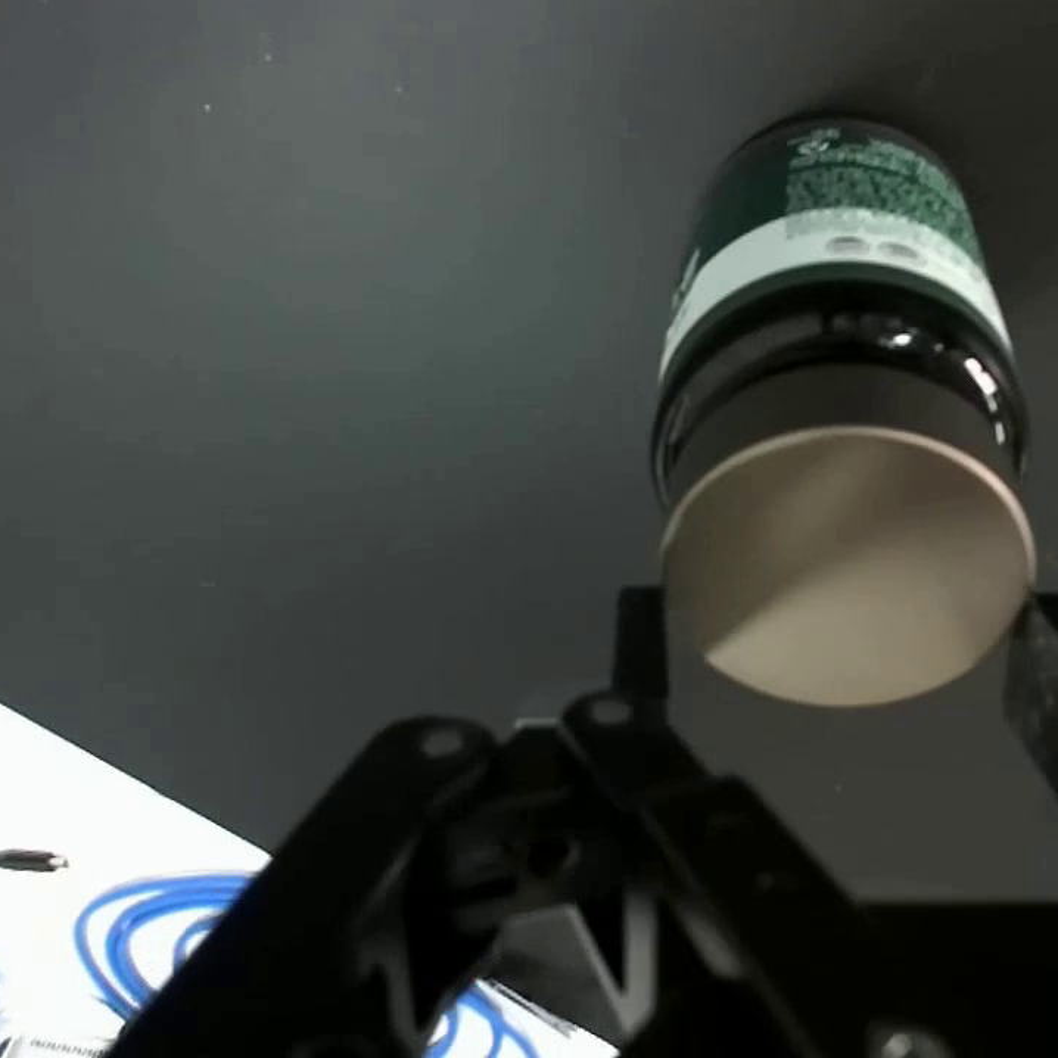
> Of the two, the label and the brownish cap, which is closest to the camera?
brownish cap
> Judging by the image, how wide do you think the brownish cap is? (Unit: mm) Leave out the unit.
52
